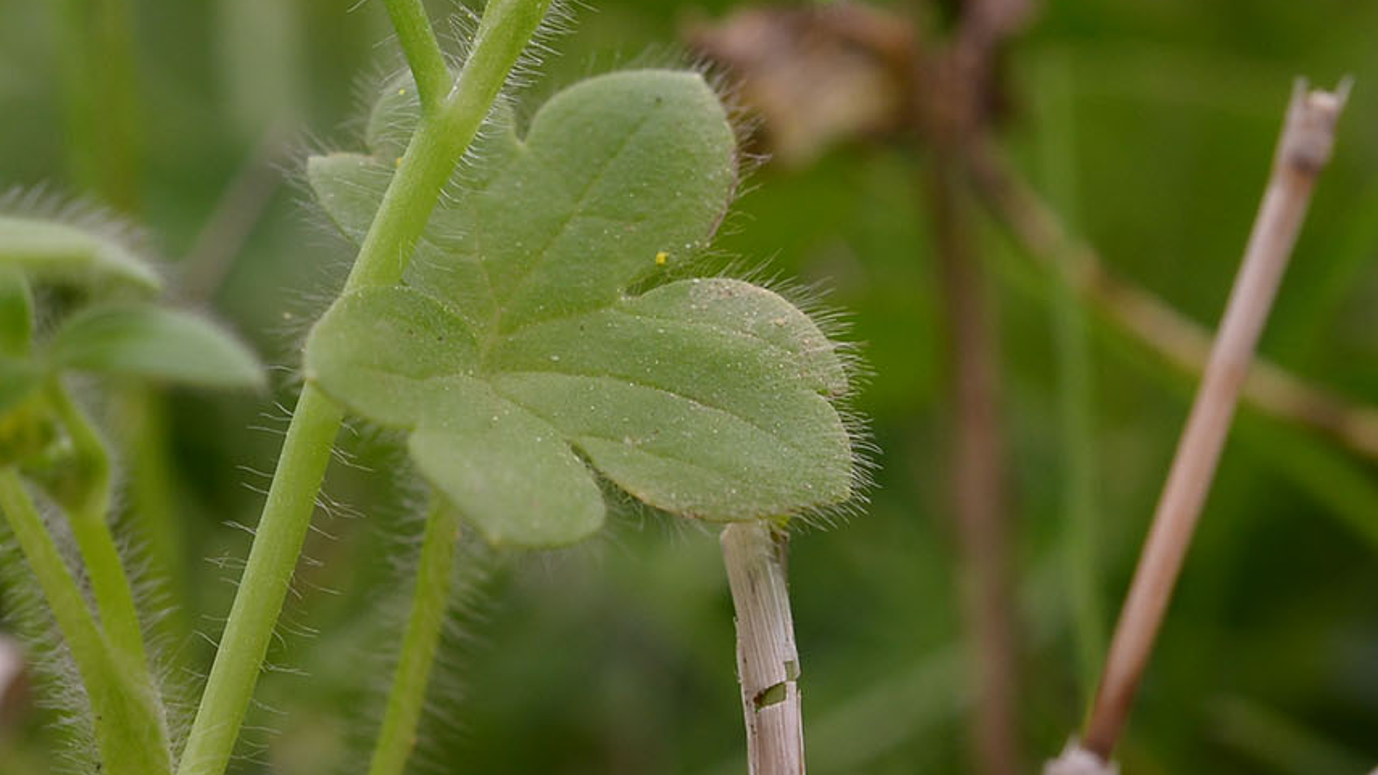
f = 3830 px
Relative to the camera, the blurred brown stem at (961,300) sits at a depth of 6 inches.
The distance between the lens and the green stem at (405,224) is 4 inches.
